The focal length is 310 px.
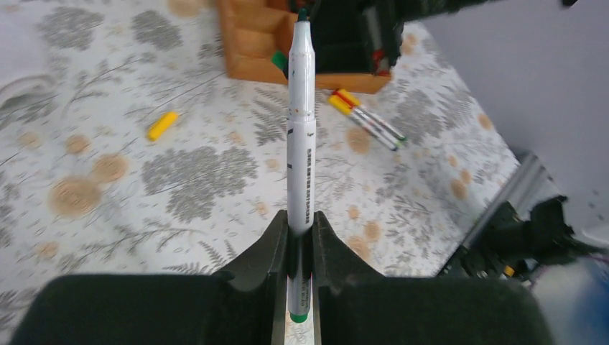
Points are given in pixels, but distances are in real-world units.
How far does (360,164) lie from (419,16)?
0.287m

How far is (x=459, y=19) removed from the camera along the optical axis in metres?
0.690

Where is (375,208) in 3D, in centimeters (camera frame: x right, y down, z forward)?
(10.2, 5.0, 45.7)

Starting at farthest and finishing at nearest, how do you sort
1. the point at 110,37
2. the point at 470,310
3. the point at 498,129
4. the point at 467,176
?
the point at 498,129, the point at 467,176, the point at 110,37, the point at 470,310

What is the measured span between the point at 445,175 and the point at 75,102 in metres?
0.552

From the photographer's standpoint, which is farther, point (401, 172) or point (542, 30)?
point (542, 30)

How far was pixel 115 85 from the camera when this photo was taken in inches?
13.74

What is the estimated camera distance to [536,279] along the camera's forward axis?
56.1 centimetres

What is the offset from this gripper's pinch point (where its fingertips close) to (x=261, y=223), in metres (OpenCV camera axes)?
(-0.050, 0.039, 0.223)

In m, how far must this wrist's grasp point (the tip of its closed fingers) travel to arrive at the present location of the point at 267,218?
0.235

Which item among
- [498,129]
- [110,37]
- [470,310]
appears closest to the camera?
[470,310]

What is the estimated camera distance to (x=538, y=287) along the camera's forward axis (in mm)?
563

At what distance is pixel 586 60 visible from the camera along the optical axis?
580mm

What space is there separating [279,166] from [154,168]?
0.149m

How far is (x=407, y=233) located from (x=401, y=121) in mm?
201

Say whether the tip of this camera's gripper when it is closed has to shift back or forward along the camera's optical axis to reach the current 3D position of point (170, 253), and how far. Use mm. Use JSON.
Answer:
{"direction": "forward", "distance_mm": 169}

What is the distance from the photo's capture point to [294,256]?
0.116 meters

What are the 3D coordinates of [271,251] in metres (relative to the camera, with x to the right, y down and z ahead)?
(-0.010, 0.023, 0.091)

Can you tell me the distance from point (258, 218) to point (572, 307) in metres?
0.642

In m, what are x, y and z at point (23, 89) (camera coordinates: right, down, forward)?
(-0.256, -0.077, 0.277)

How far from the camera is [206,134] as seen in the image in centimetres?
37.8

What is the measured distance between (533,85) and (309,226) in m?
0.758

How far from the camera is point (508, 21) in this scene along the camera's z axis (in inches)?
24.89

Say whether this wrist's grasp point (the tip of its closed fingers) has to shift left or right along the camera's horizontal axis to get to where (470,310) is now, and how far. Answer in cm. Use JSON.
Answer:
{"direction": "right", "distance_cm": 2.0}

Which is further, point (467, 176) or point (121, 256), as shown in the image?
point (467, 176)

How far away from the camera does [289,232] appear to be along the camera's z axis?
0.113 metres

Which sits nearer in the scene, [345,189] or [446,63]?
[345,189]
